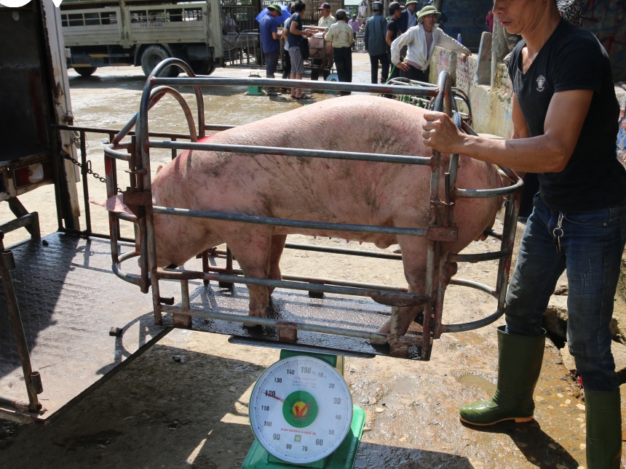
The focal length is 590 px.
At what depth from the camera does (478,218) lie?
254cm

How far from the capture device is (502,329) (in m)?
2.80

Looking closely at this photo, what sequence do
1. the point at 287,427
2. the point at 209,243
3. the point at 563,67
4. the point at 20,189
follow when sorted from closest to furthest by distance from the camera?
the point at 563,67
the point at 287,427
the point at 209,243
the point at 20,189

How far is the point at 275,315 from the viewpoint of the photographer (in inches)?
120

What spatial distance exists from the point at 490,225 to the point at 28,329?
2316 mm

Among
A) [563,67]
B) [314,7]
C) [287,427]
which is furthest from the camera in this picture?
[314,7]

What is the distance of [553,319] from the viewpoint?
3725 millimetres

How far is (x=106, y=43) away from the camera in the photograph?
15903mm

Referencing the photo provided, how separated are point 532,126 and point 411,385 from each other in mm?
1586

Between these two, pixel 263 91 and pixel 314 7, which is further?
pixel 314 7

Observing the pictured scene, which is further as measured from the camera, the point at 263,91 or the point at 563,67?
the point at 263,91

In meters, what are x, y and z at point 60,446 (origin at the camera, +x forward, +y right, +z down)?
(2.79, -1.14, 0.96)

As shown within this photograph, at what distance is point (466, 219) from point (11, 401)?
1.94 m

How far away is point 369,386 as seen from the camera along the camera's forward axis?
3.21 m

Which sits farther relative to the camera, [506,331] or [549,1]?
[506,331]

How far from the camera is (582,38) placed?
6.61ft

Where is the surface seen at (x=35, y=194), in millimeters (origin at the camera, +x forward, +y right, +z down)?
(6599, -3003, -438)

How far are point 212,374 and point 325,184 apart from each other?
1379 millimetres

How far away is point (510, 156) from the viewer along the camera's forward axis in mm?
1982

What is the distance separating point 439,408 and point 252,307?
1099mm

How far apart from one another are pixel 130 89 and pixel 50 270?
41.1 feet

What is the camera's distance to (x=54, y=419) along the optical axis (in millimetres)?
2292

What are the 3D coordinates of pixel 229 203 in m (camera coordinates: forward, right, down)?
(2.63, -0.36, -0.14)
